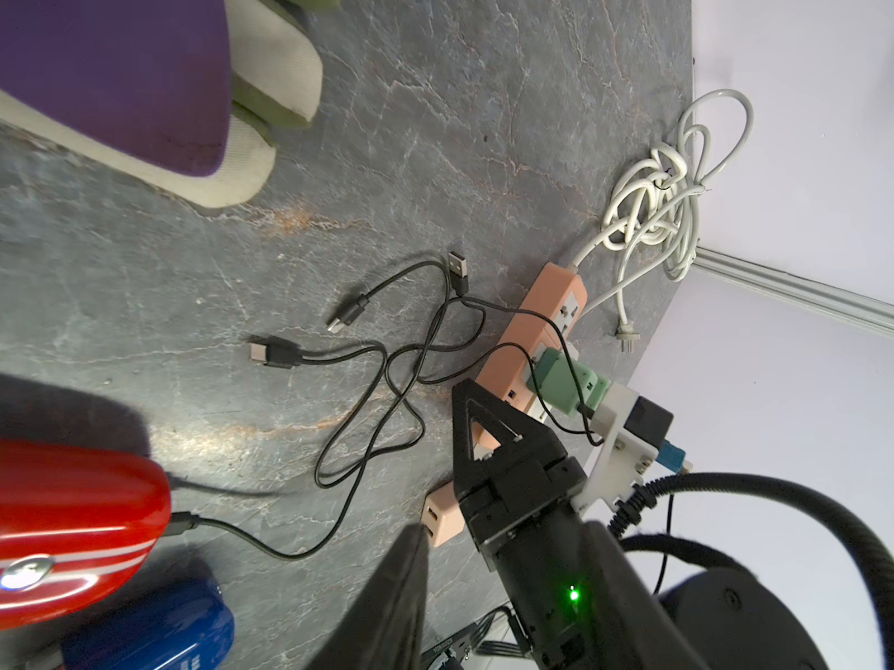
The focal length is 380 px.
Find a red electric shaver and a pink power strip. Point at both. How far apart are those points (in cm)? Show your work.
Red electric shaver: at (55, 522), depth ≈ 12.0 cm
Pink power strip: at (542, 325), depth ≈ 31.7 cm
Difference in the image plane ≈ 19.0 cm
Depth difference = 31.7 − 12.0 = 19.7 cm
Total distance = √(difference in the image plane² + depth difference²) = √(19.0² + 19.7²) = 27.4 cm
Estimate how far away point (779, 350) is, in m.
0.706
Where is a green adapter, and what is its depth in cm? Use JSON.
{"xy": [565, 384], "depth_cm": 31.1}
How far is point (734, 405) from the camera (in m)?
0.712
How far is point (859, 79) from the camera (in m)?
0.383
